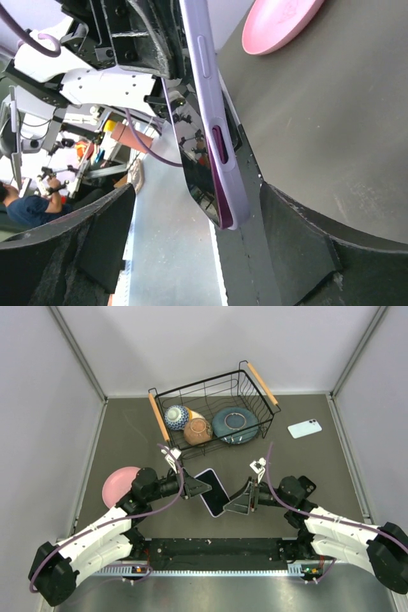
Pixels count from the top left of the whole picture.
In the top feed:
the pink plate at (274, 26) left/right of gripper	right
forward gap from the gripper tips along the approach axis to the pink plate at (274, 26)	40 centimetres
